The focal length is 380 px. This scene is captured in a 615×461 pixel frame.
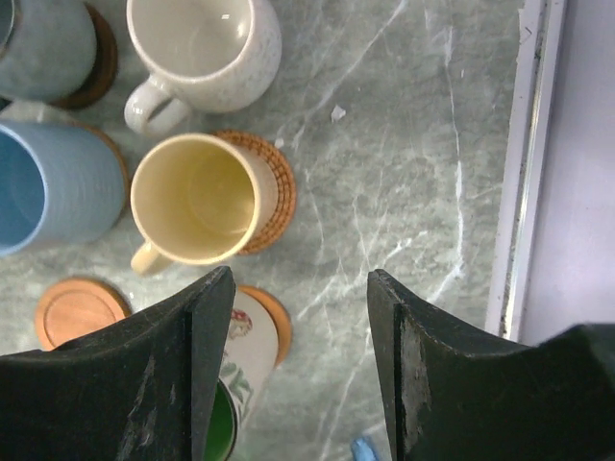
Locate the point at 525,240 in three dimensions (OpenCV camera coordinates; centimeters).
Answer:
(19.3, 1.2, 34.5)

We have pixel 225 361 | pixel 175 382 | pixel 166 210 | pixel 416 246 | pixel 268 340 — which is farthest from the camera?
pixel 416 246

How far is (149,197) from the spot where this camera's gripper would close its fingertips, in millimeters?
143

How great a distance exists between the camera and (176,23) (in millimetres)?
268

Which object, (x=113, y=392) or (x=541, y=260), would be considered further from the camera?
(x=541, y=260)

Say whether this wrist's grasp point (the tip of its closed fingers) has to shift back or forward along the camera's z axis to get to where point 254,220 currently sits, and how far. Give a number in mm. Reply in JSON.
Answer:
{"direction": "forward", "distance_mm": 82}

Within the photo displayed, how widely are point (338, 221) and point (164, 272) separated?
16.5cm

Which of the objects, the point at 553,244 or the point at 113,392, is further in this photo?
the point at 553,244

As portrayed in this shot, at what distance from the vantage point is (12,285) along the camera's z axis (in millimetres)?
350

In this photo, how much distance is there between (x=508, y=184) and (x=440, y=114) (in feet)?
0.282

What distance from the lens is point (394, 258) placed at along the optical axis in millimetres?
337

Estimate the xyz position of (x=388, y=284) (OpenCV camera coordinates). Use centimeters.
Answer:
(2.3, 1.8, 11.8)

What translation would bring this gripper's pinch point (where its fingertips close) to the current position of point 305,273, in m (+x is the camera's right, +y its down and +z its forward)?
(-0.006, 0.024, 0.191)

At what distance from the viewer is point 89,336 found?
81 millimetres

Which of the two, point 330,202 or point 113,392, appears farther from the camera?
point 330,202

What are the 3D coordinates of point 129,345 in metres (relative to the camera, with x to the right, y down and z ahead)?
(-0.035, 0.022, 0.072)

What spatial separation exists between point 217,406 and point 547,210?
322 mm

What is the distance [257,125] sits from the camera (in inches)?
12.68

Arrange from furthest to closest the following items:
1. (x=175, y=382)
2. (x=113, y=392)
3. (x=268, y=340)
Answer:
(x=268, y=340)
(x=175, y=382)
(x=113, y=392)

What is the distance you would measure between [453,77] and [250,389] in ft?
0.951

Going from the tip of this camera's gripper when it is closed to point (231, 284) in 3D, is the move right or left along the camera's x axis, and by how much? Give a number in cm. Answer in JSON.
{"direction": "left", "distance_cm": 2.9}

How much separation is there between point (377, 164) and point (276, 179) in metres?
0.087

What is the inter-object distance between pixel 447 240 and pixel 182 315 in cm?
28.3

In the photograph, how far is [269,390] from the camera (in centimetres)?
36.0

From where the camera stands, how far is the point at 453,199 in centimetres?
32.8

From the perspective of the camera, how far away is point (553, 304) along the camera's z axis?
0.343 m

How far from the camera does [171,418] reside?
85 mm
